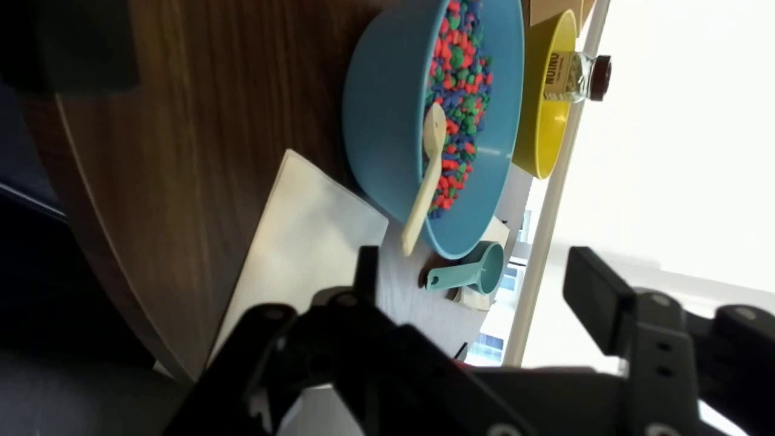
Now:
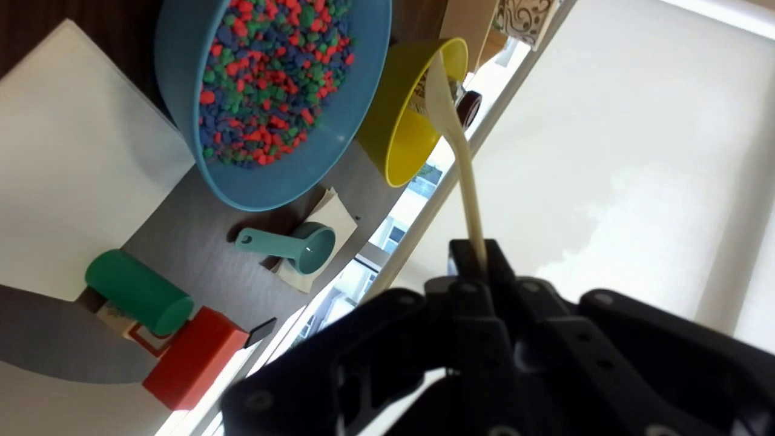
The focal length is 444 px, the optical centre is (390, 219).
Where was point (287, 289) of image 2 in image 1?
[469, 313]
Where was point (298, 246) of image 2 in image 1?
[475, 270]
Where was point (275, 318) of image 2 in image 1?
[466, 343]
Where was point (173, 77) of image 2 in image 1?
[380, 163]
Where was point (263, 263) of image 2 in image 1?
[447, 296]
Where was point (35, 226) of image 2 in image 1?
hidden
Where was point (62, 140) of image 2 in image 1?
[304, 252]
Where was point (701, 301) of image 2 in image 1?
out of view
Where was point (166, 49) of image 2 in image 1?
[363, 141]
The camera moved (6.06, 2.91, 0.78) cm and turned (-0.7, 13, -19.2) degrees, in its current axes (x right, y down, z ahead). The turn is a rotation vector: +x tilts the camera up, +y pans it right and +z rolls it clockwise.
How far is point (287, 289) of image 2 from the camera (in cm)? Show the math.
Same point in image 1: (469, 313)
Lens distortion: small
Corrected for the turn = (469, 313) rotated by (0.7, -13, 19.2) degrees = (335, 311)
Disparity in x = 335 − 287 = 48 px
Pixels from centre = 335 − 390 = -55 px
Depth = (focal length × move right − pixels from centre × move ahead) ÷ disparity = (444 × 6.06 − (-55) × 0.78) ÷ 48 = (2690.64 − (-42.9)) ÷ 48 = 2733.54 ÷ 48 = 56.9 cm
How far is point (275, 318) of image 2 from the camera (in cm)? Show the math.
Same point in image 1: (466, 343)
Lens distortion: small
Corrected for the turn = (466, 343) rotated by (0.7, -13, 19.2) degrees = (323, 338)
Disparity in x = 323 − 275 = 48 px
Pixels from centre = 323 − 390 = -67 px
Depth = (focal length × move right − pixels from centre × move ahead) ÷ disparity = (444 × 6.06 − (-67) × 0.78) ÷ 48 = (2690.64 − (-52.26)) ÷ 48 = 2742.9 ÷ 48 = 57.1 cm
